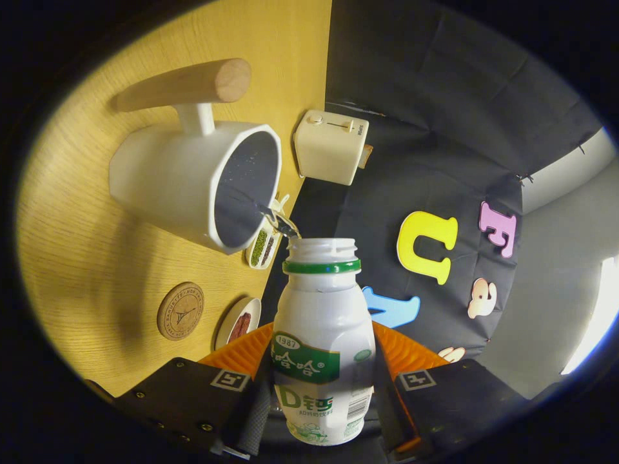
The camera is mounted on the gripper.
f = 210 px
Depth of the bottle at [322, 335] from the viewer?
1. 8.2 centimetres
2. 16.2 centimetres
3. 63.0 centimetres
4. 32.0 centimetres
1
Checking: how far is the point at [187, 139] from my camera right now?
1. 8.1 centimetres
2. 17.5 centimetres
1
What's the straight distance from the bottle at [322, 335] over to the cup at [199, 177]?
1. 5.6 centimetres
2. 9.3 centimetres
2
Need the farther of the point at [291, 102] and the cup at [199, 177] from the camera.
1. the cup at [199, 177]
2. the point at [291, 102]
2
